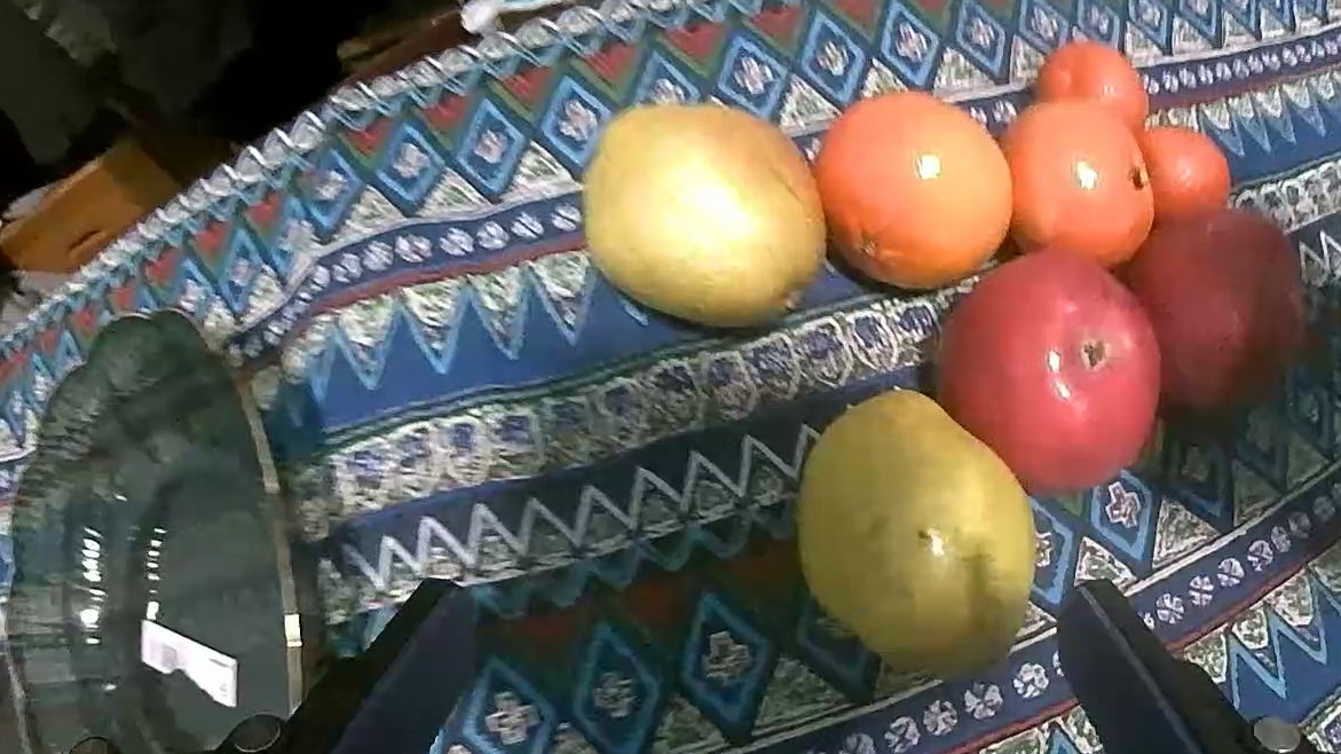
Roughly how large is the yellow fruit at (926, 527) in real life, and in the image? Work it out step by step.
True span ≈ 5.7 cm
Endpoints: (845, 623), (992, 451)
Span in the image = sqrt((992 - 845)^2 + (623 - 451)^2) = 226 px
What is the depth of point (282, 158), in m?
0.26
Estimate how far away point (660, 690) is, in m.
0.19
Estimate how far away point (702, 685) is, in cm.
19.3
